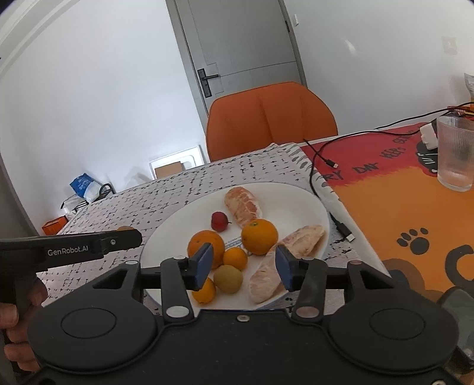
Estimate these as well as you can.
the small red fruit at (x=219, y=221) aperture needed (meters) = 0.024
estimated 3D distance, the yellow-brown fruit at (x=228, y=279) to the plate at (x=311, y=201) (meters) = 0.122
farther one between the yellow-brown fruit at (x=228, y=279) and the plate = plate
